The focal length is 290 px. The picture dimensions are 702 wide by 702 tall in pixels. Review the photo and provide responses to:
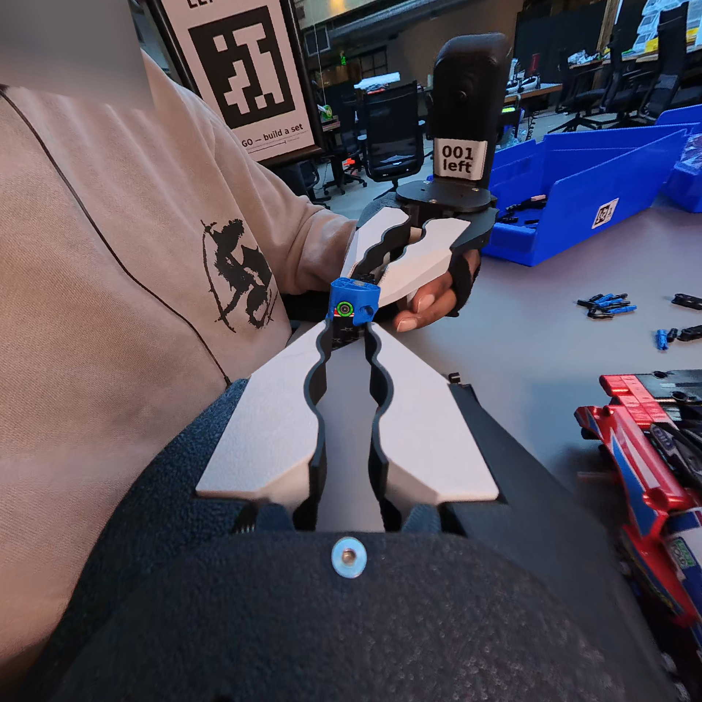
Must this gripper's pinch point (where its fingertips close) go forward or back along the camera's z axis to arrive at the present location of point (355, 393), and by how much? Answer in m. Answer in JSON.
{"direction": "forward", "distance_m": 0.126}

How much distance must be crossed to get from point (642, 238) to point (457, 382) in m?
0.37

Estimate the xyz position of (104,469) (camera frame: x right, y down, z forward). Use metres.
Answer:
(-0.149, 0.071, 0.177)

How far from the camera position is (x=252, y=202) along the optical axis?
355mm

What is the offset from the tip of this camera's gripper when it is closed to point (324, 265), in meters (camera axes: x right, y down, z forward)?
(-0.034, -0.093, 0.220)

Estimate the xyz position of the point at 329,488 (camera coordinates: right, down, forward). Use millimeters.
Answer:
(-15, 98, 211)

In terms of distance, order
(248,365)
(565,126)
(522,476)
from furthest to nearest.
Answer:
(565,126), (248,365), (522,476)

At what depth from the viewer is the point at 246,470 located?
0.07 meters

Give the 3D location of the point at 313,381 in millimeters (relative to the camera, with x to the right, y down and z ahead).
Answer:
(-12, 10, 97)

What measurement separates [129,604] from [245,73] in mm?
811

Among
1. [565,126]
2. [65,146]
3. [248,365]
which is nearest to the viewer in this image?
[65,146]

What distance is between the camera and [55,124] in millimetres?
187

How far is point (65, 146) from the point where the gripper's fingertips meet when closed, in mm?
221

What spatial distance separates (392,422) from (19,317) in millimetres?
208

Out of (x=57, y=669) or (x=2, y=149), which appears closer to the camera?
(x=57, y=669)

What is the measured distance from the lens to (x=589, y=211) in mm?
380

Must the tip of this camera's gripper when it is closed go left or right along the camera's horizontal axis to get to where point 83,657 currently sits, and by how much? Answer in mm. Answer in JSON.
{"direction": "left", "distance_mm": 37}

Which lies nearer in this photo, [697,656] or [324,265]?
[697,656]

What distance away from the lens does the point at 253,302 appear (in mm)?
328

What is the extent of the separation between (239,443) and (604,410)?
19.7cm

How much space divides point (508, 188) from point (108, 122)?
59.1 centimetres

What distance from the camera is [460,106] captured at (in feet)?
0.64

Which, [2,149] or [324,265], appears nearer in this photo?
[2,149]

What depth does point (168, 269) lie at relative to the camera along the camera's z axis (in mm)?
242

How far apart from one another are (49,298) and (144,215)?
0.10 metres

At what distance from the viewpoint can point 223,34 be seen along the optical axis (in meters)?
0.54

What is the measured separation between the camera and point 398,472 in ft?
0.23
